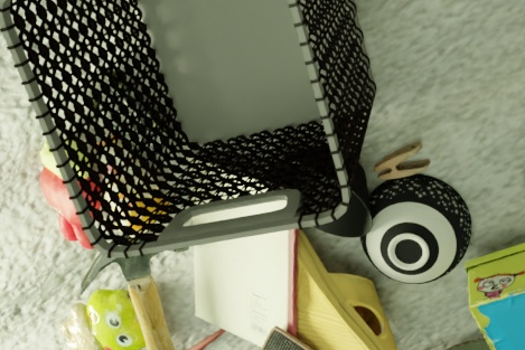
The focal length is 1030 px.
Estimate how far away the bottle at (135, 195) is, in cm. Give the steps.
Opposite edges: (127, 138), (127, 245)
True size ≈ 11.7 cm
Size in pixels = 245 - 138 = 107 px
Distance from the camera = focal length × true size / size in pixels = 1030 × 11.7 / 107 = 112.6 cm
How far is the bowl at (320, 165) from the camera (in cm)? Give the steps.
Opposite edges: (323, 148), (323, 232)
True size ≈ 8.7 cm
Size in pixels = 232 - 148 = 84 px
Distance from the camera = focal length × true size / size in pixels = 1030 × 8.7 / 84 = 106.7 cm
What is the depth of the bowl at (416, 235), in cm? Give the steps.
Opposite edges: (362, 237), (471, 237)
True size ≈ 11.5 cm
Size in pixels = 471 - 362 = 109 px
Distance from the camera = focal length × true size / size in pixels = 1030 × 11.5 / 109 = 108.7 cm
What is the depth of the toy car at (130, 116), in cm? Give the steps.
Opposite edges: (93, 109), (172, 109)
True size ≈ 8.4 cm
Size in pixels = 172 - 93 = 79 px
Distance from the camera = focal length × true size / size in pixels = 1030 × 8.4 / 79 = 109.5 cm
